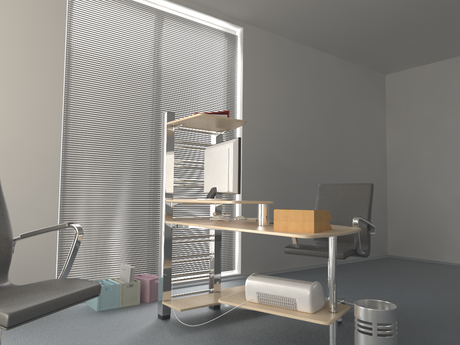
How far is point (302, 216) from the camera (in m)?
2.197
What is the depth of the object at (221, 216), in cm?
308.7
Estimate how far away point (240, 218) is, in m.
3.312
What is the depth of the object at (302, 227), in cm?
222.3
